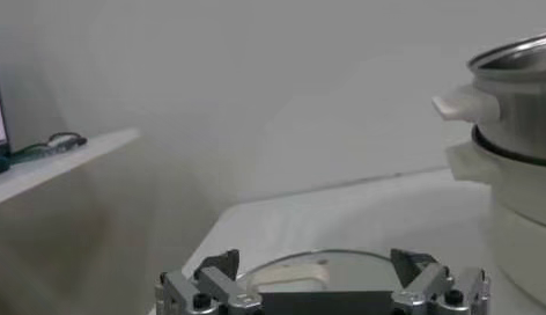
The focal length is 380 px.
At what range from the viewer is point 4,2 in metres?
0.790

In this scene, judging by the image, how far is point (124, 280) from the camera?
93.6 cm

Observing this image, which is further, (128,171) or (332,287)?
(128,171)

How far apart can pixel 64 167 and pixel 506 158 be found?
534 millimetres

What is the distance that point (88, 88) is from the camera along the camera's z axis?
0.804m

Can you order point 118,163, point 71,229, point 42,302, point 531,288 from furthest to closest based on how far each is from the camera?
point 42,302, point 71,229, point 118,163, point 531,288

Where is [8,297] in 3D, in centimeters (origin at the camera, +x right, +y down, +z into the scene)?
(-70.3, 37.2, 103.9)

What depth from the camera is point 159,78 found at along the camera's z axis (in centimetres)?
76.3

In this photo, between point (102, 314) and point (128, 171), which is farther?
point (102, 314)

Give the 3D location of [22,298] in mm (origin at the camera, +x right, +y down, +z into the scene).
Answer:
(-661, 372, 1028)

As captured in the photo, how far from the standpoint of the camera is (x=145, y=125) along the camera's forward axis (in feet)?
2.626

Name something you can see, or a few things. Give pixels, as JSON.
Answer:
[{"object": "cover", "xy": [322, 261]}]

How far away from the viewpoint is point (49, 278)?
38.86 inches

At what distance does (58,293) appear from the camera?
0.995 metres

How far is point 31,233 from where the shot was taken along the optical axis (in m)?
0.955

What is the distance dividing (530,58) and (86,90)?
0.783 meters

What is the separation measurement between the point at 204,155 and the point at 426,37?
0.475 metres

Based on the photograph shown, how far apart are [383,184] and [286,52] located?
30.0 centimetres
